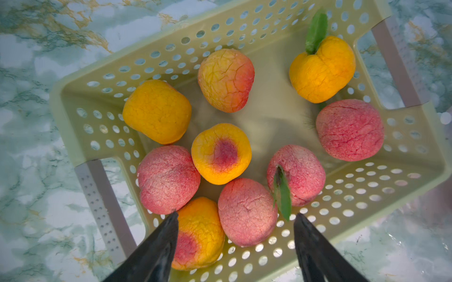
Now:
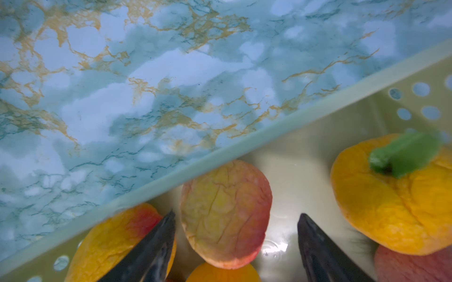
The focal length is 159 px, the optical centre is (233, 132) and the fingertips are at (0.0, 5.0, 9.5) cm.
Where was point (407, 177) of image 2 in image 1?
[320, 46]
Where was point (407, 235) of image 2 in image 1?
[321, 73]
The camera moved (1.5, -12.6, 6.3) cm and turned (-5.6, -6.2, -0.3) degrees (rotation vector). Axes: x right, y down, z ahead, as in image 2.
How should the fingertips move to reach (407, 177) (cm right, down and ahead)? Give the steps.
Match in image 1: (320, 46)
Lens distortion: small
Corrected for the turn = (320, 46) rotated by (5.6, 6.2, 0.3) degrees = (351, 18)
Parallax in y = 18 - 177 = -159 px
Pixels from centre = 18 - 132 = -114 px
Depth = (focal length * move down - pixels from centre * move ahead) / parallax = (159 * (-12.6) - (-114) * 6.3) / (-159) = (-2003.4 - (-718.2)) / (-159) = -1285.2 / (-159) = 8.1 cm
Right of the camera = (x - centre x) * depth / focal length = (407 - 233) * 8.1 / 159 = 8.9 cm
Down from the camera = (y - centre y) * depth / focal length = (177 - 132) * 8.1 / 159 = 2.3 cm
From the fingertips = (right, down, depth) - fingertips = (8.9, 2.3, 8.1) - (0.0, 5.0, 9.5) = (8.9, -2.7, -1.4) cm
Is that point where the fingertips would close? no
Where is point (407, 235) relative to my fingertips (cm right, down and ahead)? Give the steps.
Match in image 1: (321, 73)
Lens distortion: small
Corrected for the turn = (321, 73) rotated by (5.6, 6.2, 0.3) degrees = (350, 50)
Parallax in y = 50 - 235 = -185 px
Pixels from centre = 50 - 132 = -82 px
Depth = (focal length * move down - pixels from centre * move ahead) / parallax = (159 * (-12.6) - (-82) * 6.3) / (-185) = (-2003.4 - (-516.6)) / (-185) = -1486.8 / (-185) = 8.0 cm
Right of the camera ~ 8.8 cm
Down from the camera ~ 4.9 cm
From the fingertips = (right, down, depth) - fingertips = (8.8, 4.9, 8.0) - (0.0, 5.0, 9.5) = (8.8, -0.1, -1.5) cm
Is that point where the fingertips would close? no
